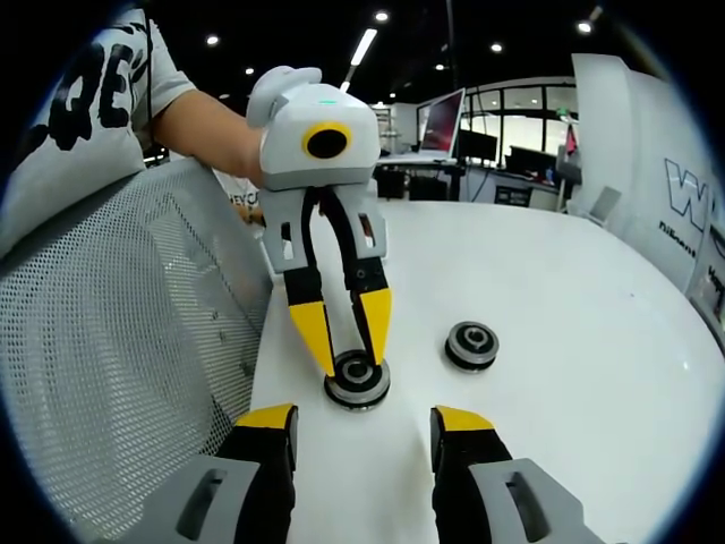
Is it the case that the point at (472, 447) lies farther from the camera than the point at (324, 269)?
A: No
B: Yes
A

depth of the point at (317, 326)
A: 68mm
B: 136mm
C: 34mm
B

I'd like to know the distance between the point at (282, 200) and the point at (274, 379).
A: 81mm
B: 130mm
B

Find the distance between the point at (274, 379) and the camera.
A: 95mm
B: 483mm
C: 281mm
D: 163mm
D

